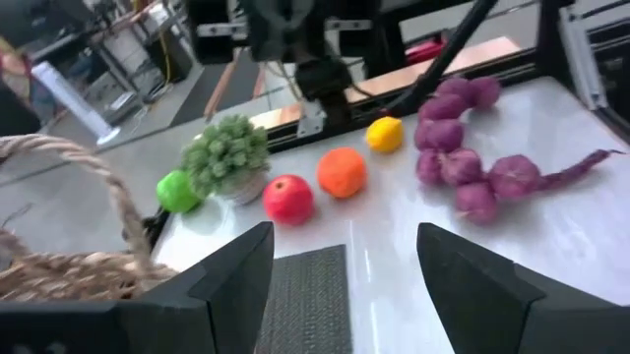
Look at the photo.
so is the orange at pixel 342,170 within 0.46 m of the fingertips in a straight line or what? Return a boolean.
True
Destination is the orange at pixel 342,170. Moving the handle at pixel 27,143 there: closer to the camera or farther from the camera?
Farther
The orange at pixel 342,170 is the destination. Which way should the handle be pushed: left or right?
Right
